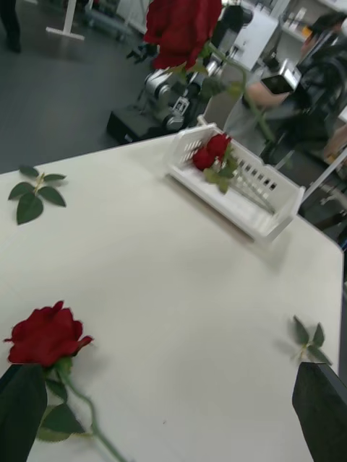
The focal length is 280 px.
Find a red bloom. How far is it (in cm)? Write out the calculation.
Pixel: (218, 145)
Edges: (212, 155), (223, 134)
Span in the image = √((223 − 212)² + (155 − 134)²) = 24 px
Real span ≈ 7.4 cm
Distance = focal length × real span / span in the image = 280 × 7.4 / 24 = 86.3 cm
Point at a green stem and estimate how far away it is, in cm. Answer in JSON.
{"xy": [267, 133], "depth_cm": 43.6}
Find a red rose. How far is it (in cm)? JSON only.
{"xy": [47, 336], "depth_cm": 30.2}
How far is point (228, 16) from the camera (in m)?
1.84
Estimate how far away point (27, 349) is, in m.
0.29
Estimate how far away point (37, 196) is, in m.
0.52
